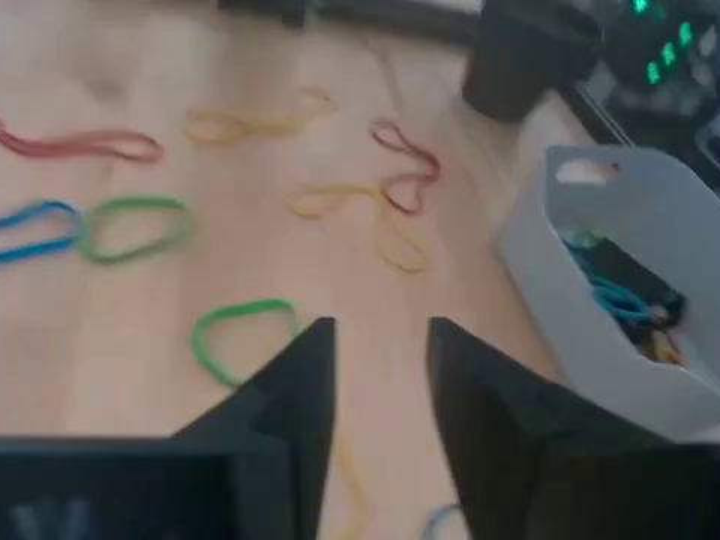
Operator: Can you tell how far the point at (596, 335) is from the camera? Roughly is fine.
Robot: 11 inches
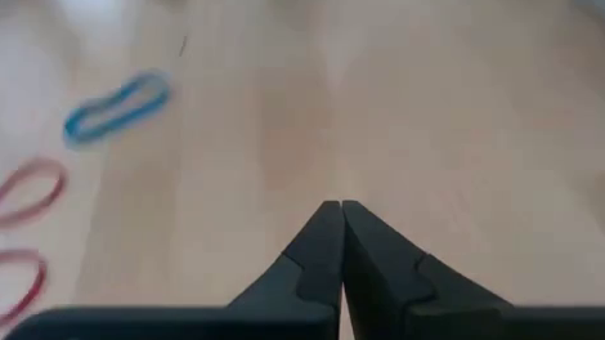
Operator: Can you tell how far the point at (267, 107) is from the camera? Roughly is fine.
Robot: 10 inches
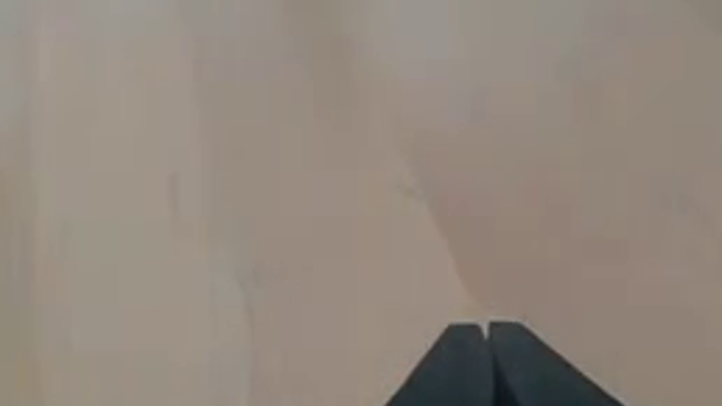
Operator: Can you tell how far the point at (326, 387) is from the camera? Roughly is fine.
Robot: 7 inches
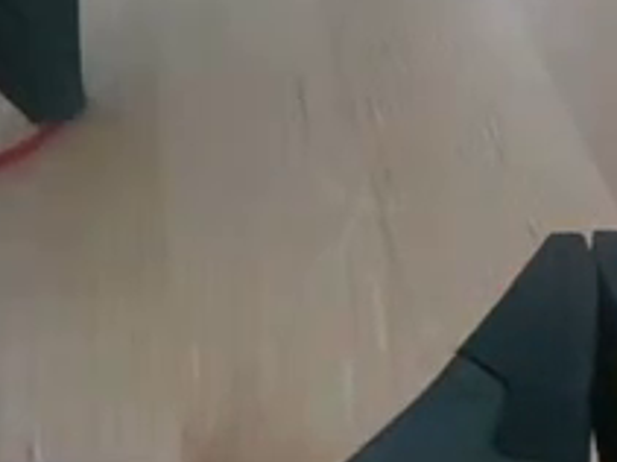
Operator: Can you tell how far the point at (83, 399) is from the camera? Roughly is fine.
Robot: 8 inches
